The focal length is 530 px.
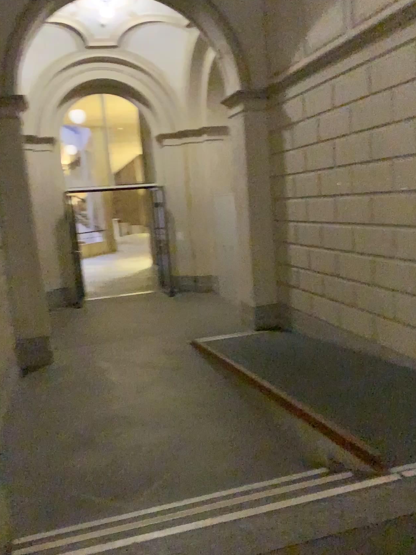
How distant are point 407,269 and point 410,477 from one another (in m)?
2.24

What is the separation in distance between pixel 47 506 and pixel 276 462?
4.93 ft

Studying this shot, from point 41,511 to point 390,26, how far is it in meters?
4.38

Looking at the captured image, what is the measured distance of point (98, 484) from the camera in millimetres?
3467

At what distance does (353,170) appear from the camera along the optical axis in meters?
4.97

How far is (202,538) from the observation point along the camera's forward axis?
220 cm

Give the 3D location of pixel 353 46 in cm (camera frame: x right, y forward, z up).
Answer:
(132, 475, 209)

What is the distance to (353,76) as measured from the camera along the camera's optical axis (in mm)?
4795

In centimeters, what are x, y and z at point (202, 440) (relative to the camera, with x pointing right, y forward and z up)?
(-4, 402, -125)

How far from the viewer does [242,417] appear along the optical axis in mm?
4360

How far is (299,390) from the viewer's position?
4.10 meters

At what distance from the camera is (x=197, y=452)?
12.6 ft

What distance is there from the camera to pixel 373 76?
4.51 meters

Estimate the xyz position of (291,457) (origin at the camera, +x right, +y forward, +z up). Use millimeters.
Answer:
(575, 3595, -1234)

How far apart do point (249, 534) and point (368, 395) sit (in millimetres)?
1909

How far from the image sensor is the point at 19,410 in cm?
483

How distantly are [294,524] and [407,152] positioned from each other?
309 centimetres
